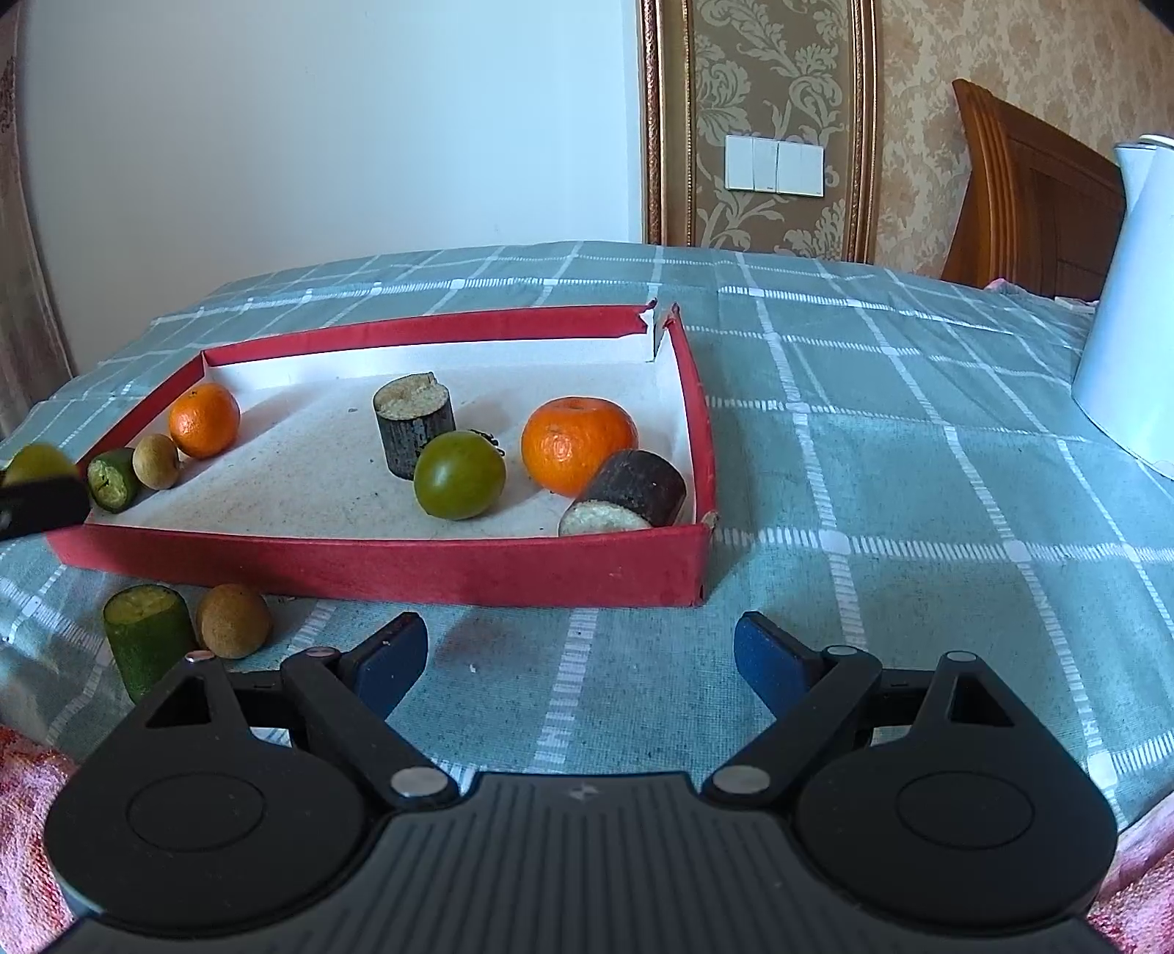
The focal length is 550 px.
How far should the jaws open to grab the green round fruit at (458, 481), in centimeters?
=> Approximately 3 cm.
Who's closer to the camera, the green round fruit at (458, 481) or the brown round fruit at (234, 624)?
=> The brown round fruit.
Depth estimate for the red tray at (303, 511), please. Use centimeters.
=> Depth: 22 cm.
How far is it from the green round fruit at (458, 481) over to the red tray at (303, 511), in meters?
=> Around 0.08 m.
